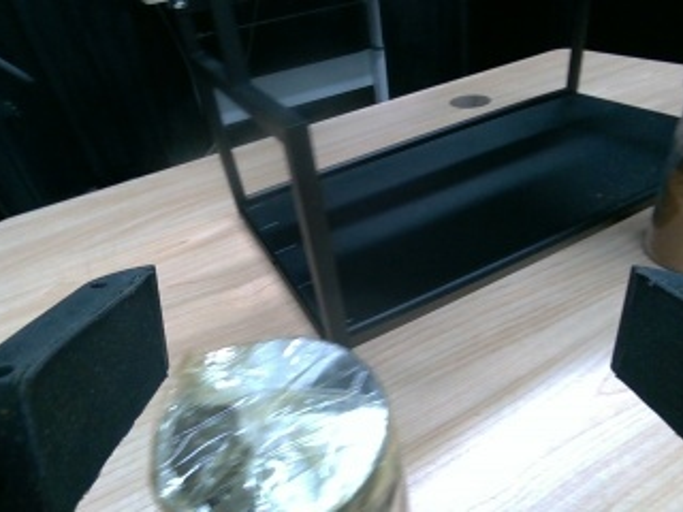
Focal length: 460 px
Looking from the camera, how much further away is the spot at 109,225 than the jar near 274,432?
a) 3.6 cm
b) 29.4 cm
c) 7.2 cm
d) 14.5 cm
b) 29.4 cm
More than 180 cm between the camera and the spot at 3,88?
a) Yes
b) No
b) No
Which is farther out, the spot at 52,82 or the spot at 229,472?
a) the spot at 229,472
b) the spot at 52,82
b) the spot at 52,82
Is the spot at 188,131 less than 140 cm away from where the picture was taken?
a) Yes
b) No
b) No
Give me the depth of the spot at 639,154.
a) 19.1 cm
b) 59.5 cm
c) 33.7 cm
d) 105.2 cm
c) 33.7 cm
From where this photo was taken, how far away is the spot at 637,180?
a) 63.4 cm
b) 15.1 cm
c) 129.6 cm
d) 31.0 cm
d) 31.0 cm
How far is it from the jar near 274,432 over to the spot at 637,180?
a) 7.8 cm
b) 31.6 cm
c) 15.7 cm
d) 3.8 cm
b) 31.6 cm
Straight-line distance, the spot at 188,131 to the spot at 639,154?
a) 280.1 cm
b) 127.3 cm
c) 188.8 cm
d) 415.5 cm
c) 188.8 cm
